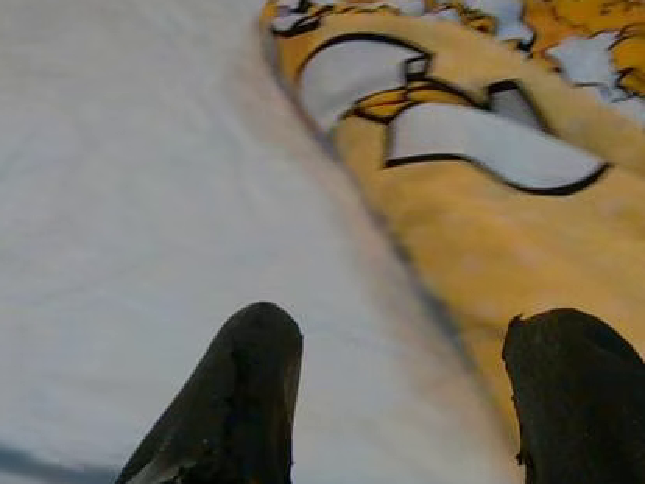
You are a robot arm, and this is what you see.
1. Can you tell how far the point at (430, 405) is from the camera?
approximately 0.284 meters
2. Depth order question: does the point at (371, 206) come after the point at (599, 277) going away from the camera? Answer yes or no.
yes
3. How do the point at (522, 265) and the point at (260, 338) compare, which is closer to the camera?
the point at (260, 338)
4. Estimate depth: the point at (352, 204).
approximately 0.394 meters
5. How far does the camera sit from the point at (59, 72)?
approximately 0.512 meters
